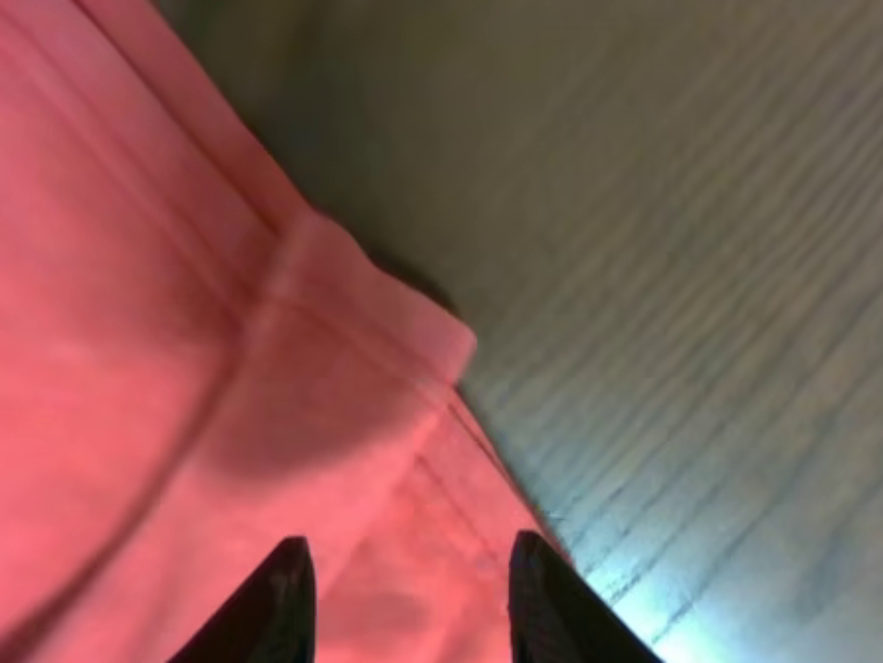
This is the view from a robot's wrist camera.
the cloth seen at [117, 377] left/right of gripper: Left
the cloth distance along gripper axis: 6.4 cm
